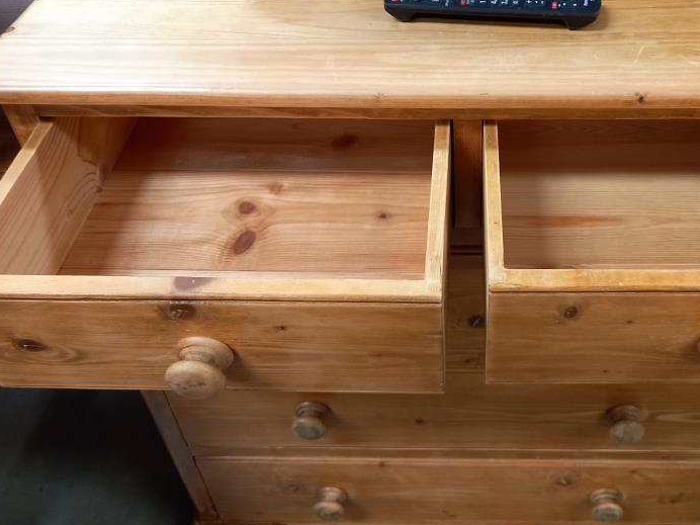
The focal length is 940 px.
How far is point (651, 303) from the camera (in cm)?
79.2
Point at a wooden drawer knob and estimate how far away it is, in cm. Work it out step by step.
Pixel: (199, 367)
Opposite edges: (175, 392), (223, 343)
Size in the image = sqrt((223 - 175)^2 + (392 - 343)^2) = 69 px
Physical size ≈ 5.9 cm
Distance from the camera = focal length * physical size / size in the image = 940 * 5.9 / 69 = 80.4 cm
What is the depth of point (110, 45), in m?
0.92
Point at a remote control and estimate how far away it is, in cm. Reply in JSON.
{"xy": [493, 1], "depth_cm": 94.9}
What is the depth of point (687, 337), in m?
0.82
